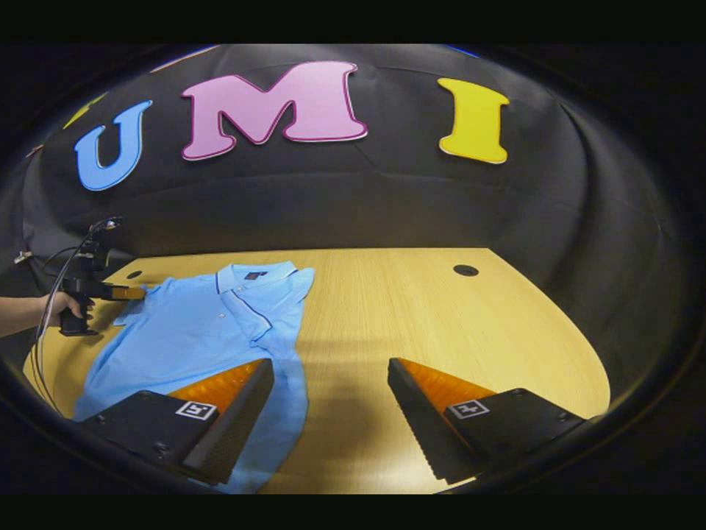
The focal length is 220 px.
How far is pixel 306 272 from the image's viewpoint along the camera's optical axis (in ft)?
1.454

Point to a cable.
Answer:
(45,316)

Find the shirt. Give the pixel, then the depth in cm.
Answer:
[195, 331], 27.3 cm

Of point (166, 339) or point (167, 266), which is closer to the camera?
point (166, 339)

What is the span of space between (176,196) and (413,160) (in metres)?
0.585

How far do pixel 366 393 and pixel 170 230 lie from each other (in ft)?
2.213

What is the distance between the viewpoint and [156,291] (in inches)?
14.38

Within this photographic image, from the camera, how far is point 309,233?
536 millimetres

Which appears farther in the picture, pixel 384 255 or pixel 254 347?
pixel 384 255

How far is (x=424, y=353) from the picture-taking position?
25.1 centimetres

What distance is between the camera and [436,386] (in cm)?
9.6

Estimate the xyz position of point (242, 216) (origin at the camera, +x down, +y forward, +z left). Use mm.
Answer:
(-142, 484, 265)

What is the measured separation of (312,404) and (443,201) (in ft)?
1.685

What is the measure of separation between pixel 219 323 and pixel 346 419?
25.8 centimetres

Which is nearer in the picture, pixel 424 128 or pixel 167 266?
pixel 424 128

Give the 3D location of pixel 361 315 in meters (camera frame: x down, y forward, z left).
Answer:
(0.085, 0.327, -0.013)

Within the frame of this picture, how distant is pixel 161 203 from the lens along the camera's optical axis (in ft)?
1.307

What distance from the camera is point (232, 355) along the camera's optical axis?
239 millimetres

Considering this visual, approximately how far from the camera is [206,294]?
37.3 centimetres
